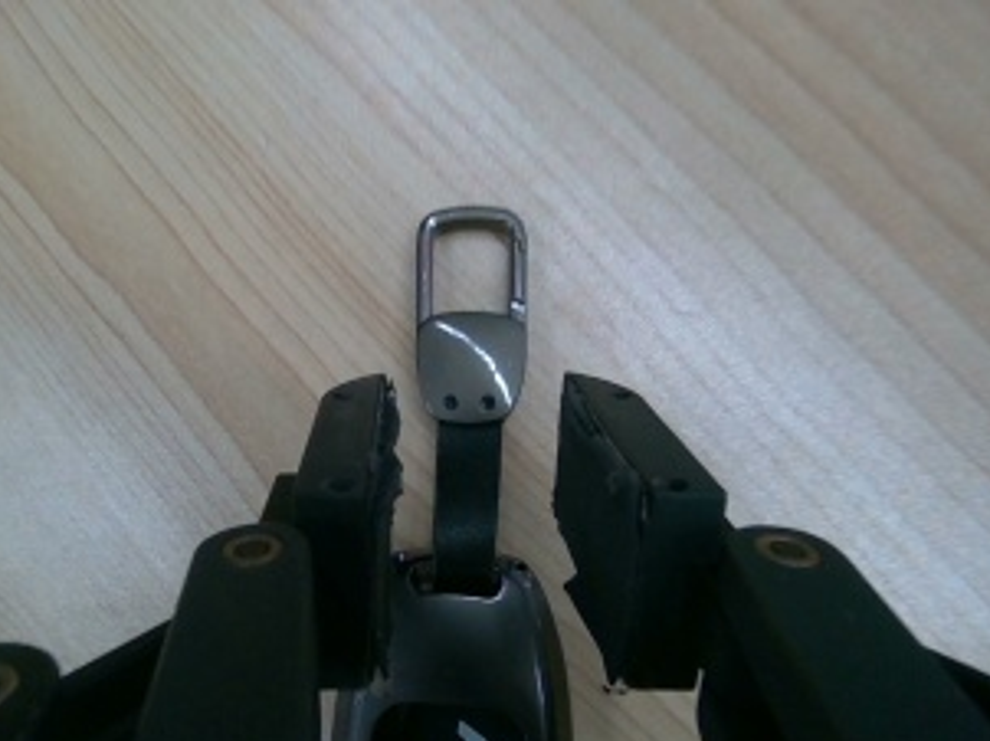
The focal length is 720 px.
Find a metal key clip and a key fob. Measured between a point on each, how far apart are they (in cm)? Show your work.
Metal key clip: pixel (470, 342), depth: about 13.2 cm
Key fob: pixel (457, 719), depth: about 11.6 cm
Offset across the image: about 6.3 cm
Depth offset = 13.2 - 11.6 = 1.6 cm
Straight-line distance = sqrt(offset across the image^2 + depth offset^2) = sqrt(6.3^2 + 1.6^2) = 6.5 cm
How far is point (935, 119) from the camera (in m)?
0.136
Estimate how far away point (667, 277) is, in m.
0.139
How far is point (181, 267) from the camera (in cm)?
14.9
